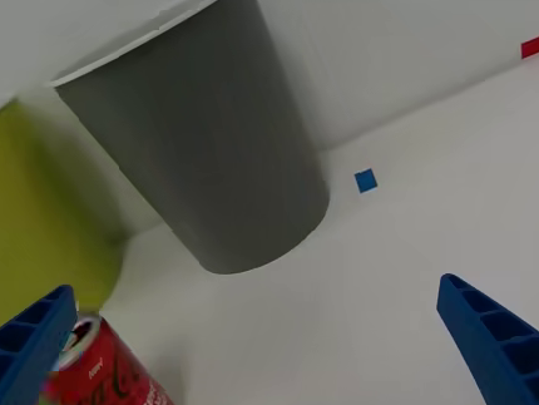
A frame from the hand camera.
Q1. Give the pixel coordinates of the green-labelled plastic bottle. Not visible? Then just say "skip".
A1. skip

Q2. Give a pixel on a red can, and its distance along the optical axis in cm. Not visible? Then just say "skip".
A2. (115,396), 29cm

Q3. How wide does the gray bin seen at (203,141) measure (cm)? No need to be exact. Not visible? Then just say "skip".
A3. 17

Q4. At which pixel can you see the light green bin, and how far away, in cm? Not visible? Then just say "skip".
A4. (15,220), 46cm

